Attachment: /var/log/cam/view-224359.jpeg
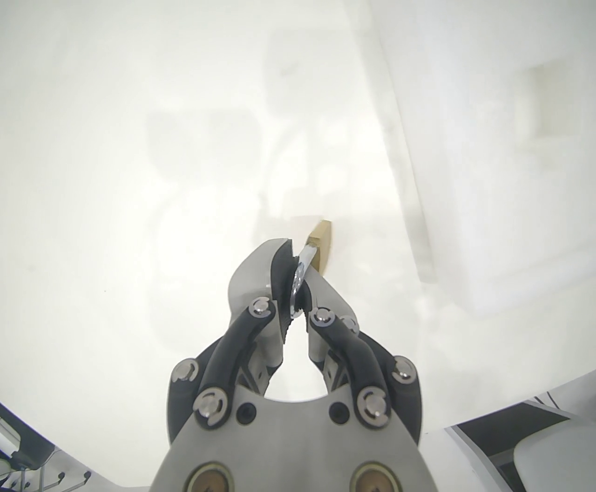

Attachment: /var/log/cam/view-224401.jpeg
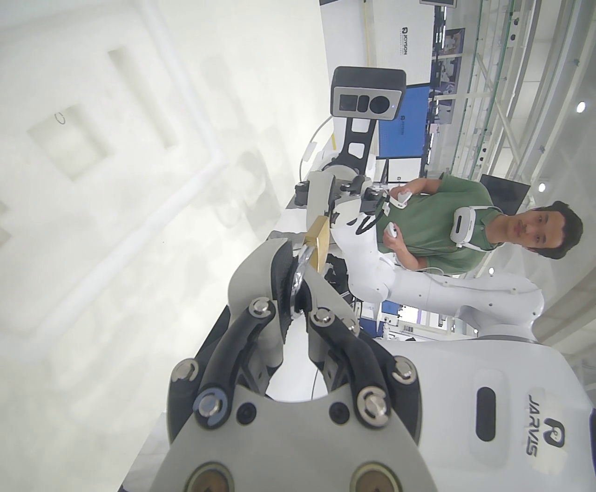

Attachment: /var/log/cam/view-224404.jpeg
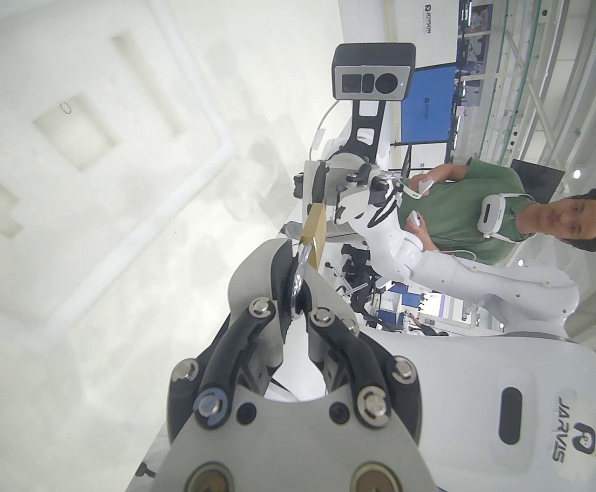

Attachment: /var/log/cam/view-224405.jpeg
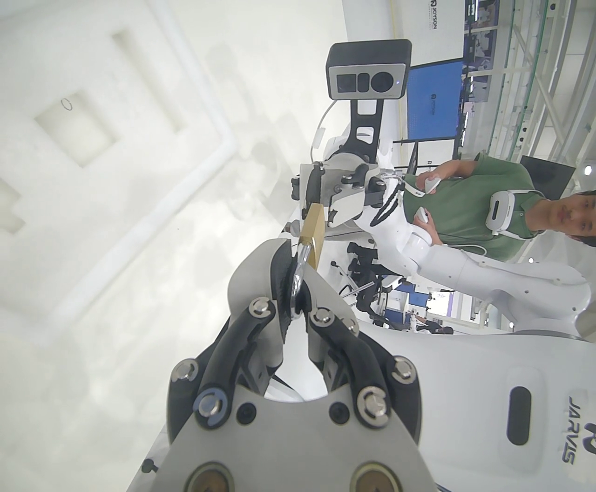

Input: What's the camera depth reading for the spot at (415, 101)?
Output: About 104.8 inches.
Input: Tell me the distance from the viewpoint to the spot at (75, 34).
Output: About 6.0 inches.
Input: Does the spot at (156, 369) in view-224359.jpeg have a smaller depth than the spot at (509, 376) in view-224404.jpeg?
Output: Yes.
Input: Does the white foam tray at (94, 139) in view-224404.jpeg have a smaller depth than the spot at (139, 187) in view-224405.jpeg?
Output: Yes.
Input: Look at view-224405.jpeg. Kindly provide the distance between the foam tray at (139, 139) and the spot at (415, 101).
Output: About 136.2 inches.
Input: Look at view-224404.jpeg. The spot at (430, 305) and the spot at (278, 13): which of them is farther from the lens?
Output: The spot at (430, 305).
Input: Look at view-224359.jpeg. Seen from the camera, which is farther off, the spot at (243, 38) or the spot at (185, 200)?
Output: The spot at (185, 200).
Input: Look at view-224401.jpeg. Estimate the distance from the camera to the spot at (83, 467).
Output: About 9.2 inches.
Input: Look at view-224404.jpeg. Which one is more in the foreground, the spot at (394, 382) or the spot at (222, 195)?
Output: The spot at (394, 382).
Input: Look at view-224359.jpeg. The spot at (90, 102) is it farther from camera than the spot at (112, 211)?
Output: No.
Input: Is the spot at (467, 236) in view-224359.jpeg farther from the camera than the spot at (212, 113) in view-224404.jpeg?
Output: No.
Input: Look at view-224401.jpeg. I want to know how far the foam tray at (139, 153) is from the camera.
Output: About 8.7 inches.
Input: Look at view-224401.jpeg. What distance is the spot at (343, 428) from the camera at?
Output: About 2.1 inches.
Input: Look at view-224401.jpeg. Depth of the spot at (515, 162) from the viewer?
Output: About 153.1 inches.
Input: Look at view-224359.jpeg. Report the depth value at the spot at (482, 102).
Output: About 3.9 inches.
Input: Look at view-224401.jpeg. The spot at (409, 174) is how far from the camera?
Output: About 128.0 inches.
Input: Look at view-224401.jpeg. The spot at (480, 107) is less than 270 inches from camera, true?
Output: Yes.
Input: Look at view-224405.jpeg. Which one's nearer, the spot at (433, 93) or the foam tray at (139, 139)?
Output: The foam tray at (139, 139).
